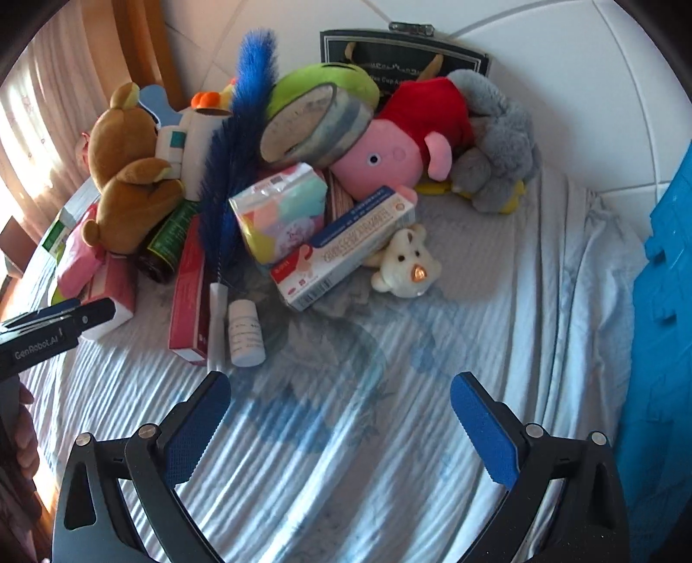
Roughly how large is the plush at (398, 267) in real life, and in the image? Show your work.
True span ≈ 5.3 cm
Edge pixels: (371, 280), (430, 253)
Apparent span = √((430 - 371)² + (280 - 253)²) = 65 px
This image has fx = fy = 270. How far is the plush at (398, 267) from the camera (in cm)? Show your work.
Distance from the camera = focal length × true span / apparent span = 270 × 5.3 / 65 = 22.0 cm
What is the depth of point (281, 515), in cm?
14.2
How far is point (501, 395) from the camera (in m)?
0.18
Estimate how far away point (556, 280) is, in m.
0.23
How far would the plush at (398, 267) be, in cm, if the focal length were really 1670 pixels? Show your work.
Distance from the camera = focal length × true span / apparent span = 1670 × 5.3 / 65 = 136.2 cm
